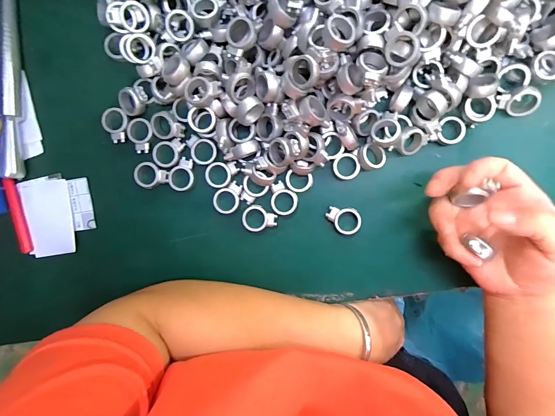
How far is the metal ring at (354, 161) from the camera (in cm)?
29.2
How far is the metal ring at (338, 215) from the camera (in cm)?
29.7
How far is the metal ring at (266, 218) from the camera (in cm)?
30.0
